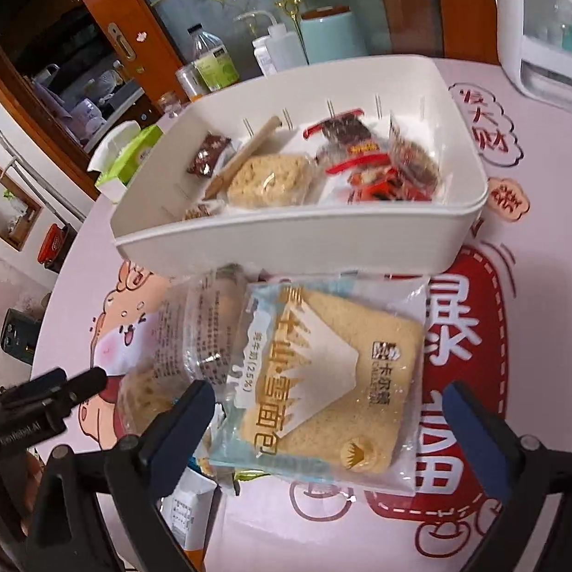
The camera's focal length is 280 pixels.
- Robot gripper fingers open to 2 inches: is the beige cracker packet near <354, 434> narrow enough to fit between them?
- no
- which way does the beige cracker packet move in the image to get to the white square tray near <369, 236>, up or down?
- up
